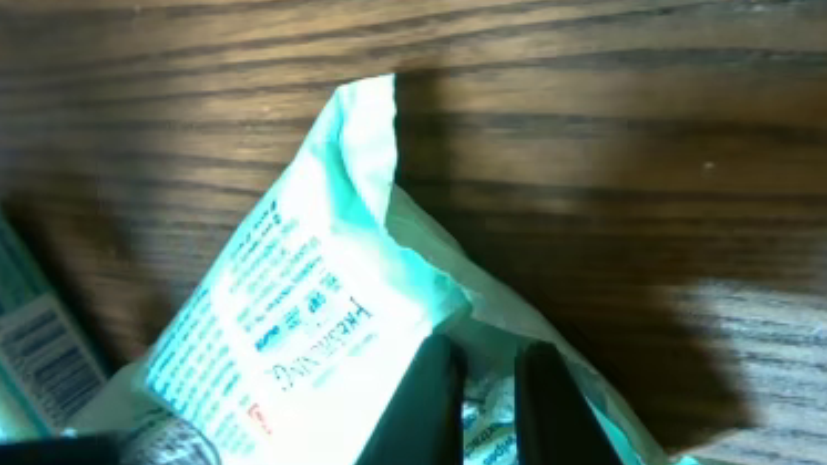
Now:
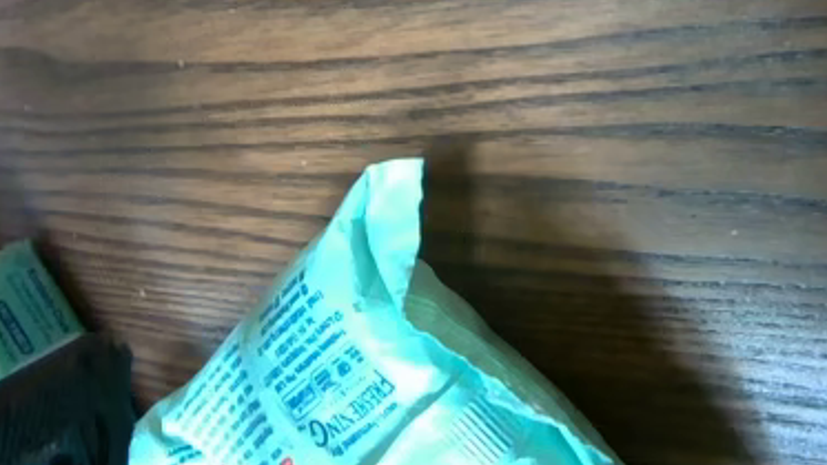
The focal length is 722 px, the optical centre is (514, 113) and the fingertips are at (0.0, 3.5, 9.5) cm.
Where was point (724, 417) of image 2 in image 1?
[703, 357]
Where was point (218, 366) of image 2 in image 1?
[187, 314]
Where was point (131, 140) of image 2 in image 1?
[92, 93]
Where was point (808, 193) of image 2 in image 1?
[784, 120]
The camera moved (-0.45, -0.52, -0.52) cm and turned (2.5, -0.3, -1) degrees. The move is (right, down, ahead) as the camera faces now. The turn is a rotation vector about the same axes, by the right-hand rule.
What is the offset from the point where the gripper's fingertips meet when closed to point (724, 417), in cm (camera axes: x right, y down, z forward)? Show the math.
Same point in image 1: (703, 357)
Lens distortion: small
Corrected for the turn = (703, 357) rotated by (-2.5, 0.3, 1) degrees = (705, 396)
Parallax in y = 396 - 417 = -21 px
Pixels from centre = 396 - 113 = 283 px
Depth = (focal length × move down - pixels from centre × move ahead) / parallax = (722 × (-0.52) - 283 × (-0.52)) / (-21) = (-375.44 - (-147.16)) / (-21) = -228.28 / (-21) = 10.9 cm
Right of the camera = (x - centre x) × depth / focal length = (724 - 514) × 10.9 / 722 = 3.2 cm
Down from the camera = (y - centre y) × depth / focal length = (417 - 113) × 10.9 / 722 = 4.6 cm
From the fingertips = (right, down, depth) - fingertips = (3.2, 4.6, 10.9) - (0.0, 3.5, 9.5) = (3.2, 1.1, 1.4) cm
Is that point where the fingertips would close? maybe
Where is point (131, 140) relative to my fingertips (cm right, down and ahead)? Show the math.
Same point in image 1: (92, 93)
Lens distortion: small
Corrected for the turn = (92, 93) rotated by (-2.5, 0.3, 1) degrees = (97, 117)
Parallax in x = 97 - 131 = -34 px
Pixels from centre = 97 - 514 = -417 px
Depth = (focal length × move right - pixels from centre × move ahead) / parallax = (722 × (-0.45) - (-417) × (-0.52)) / (-34) = (-324.9 - 216.84) / (-34) = -541.74 / (-34) = 15.9 cm
Right of the camera = (x - centre x) × depth / focal length = (131 - 514) × 15.9 / 722 = -8.4 cm
Down from the camera = (y - centre y) × depth / focal length = (140 - 113) × 15.9 / 722 = 0.6 cm
From the fingertips = (right, down, depth) - fingertips = (-8.4, 0.6, 15.9) - (0.0, 3.5, 9.5) = (-8.4, -2.9, 6.4) cm
Is that point where the fingertips would close? no
